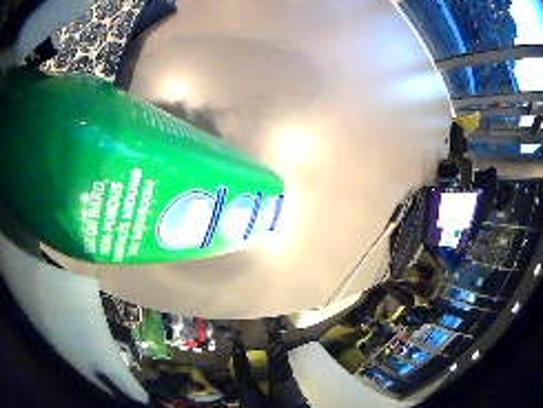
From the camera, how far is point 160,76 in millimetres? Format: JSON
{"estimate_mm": 125}
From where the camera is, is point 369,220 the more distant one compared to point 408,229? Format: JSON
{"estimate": false}
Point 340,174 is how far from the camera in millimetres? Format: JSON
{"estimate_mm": 268}
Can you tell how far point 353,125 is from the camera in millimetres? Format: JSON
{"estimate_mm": 249}
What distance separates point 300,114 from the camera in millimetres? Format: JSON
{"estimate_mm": 203}
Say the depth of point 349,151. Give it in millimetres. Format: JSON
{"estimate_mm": 262}
